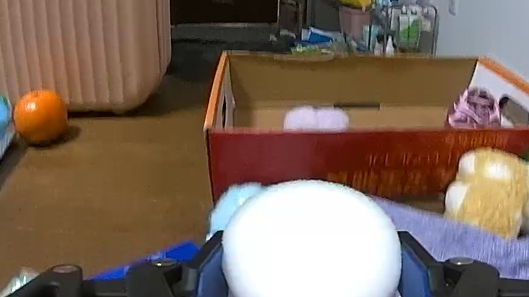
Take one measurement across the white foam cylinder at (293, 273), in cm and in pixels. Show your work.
Physical size ≈ 5.0 cm
Endpoints: (224, 273), (400, 273)
Size in pixels = 400 - 224 = 176 px
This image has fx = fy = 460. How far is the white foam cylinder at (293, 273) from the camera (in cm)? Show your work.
Distance from the camera = focal length × physical size / size in pixels = 460 × 5.0 / 176 = 13.1 cm
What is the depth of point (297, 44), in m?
3.004
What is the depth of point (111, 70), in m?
0.490
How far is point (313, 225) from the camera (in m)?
0.128
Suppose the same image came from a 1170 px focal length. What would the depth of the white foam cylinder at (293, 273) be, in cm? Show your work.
Distance from the camera = focal length × physical size / size in pixels = 1170 × 5.0 / 176 = 33.2 cm
